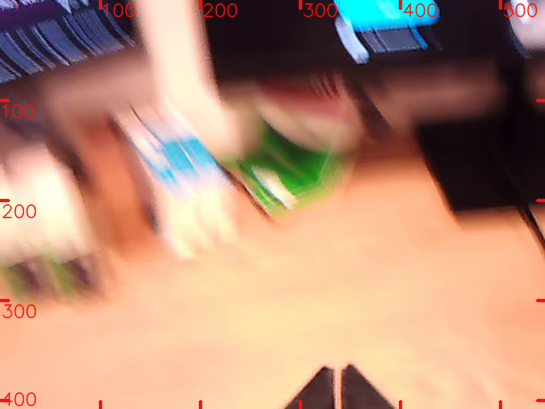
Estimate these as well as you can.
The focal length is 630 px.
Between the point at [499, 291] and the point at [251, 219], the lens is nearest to the point at [499, 291].
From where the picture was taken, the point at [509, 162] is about 56 cm away.
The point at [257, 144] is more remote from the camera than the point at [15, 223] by 14 cm.
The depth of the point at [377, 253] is 48 cm.
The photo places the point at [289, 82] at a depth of 47 cm.
